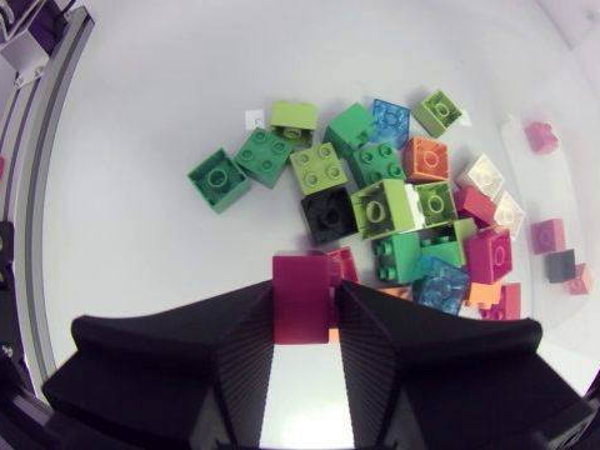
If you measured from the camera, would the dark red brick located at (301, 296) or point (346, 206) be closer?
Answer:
dark red brick located at (301, 296)
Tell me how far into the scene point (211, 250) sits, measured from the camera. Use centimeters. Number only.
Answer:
19.6
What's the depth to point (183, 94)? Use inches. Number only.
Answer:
8.5
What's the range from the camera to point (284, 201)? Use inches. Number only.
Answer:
8.1
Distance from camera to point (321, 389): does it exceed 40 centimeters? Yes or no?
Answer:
No.
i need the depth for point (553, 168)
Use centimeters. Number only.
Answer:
16.7
